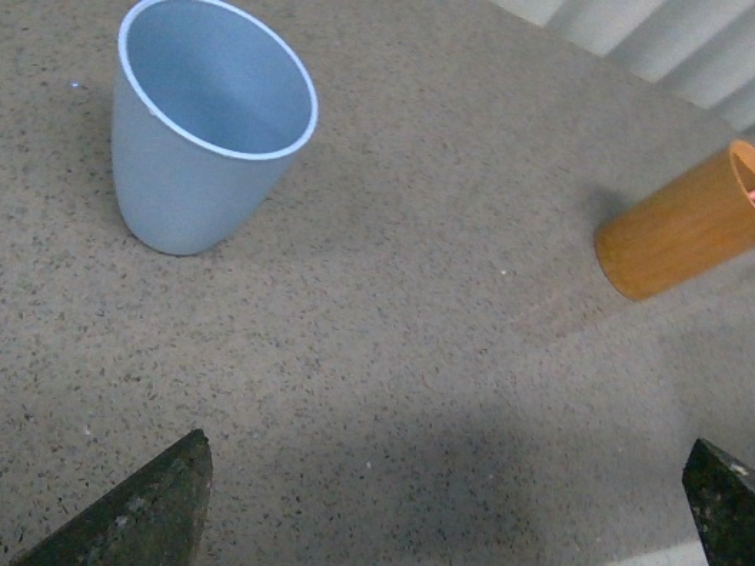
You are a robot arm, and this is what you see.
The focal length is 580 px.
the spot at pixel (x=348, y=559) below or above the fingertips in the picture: Below.
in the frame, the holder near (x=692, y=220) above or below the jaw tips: Above.
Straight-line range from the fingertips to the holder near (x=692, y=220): 41.0cm.
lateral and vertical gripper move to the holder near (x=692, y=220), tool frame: 21.7cm to the right, then 6.0cm down.
